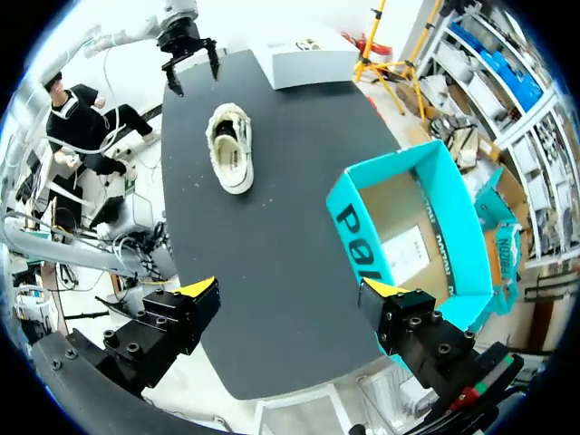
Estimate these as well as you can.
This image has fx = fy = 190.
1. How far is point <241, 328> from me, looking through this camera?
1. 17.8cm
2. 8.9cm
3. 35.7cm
3. 35.7cm
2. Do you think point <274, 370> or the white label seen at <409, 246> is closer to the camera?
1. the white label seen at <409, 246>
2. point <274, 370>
2. point <274, 370>
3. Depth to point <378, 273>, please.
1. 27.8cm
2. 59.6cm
1. 27.8cm
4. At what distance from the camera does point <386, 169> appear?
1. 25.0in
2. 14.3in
2. 14.3in
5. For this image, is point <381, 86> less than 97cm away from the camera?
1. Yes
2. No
2. No
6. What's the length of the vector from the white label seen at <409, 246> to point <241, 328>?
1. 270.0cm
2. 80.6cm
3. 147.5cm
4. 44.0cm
4. 44.0cm
